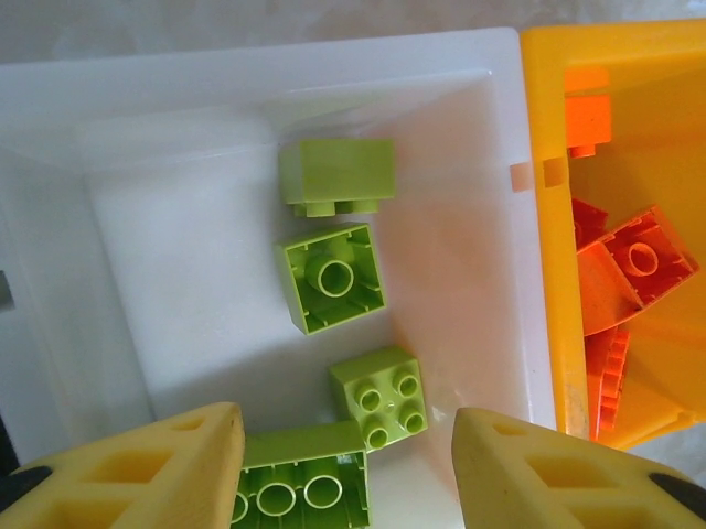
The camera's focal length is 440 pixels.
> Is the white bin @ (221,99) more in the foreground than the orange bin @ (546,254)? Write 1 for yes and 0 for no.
1
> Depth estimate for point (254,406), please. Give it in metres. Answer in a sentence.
From the lens, point (254,406) is about 0.169 metres away.
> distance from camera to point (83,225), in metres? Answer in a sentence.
The estimated depth of point (83,225) from the camera is 0.131 metres.
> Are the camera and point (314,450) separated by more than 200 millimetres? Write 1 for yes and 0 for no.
0
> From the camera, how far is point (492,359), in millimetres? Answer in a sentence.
The z-distance from the camera to point (492,359) is 128 millimetres.
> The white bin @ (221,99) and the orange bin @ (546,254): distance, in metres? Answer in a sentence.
The white bin @ (221,99) and the orange bin @ (546,254) sit about 0.087 metres from each other.
